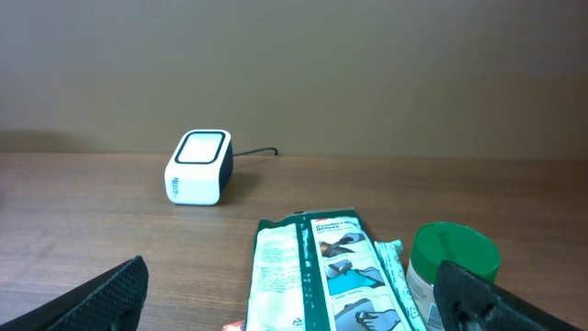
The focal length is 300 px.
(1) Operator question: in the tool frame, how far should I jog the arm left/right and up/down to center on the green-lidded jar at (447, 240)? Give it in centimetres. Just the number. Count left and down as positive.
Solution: -13.5, 9.6
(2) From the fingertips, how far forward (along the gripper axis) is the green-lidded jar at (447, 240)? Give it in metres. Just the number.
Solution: 0.136
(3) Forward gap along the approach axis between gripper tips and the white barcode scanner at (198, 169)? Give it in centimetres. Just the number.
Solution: 34.1
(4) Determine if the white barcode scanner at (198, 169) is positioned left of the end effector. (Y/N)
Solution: Y
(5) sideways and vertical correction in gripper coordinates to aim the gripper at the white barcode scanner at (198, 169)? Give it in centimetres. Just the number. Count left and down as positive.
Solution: 14.5, 12.6
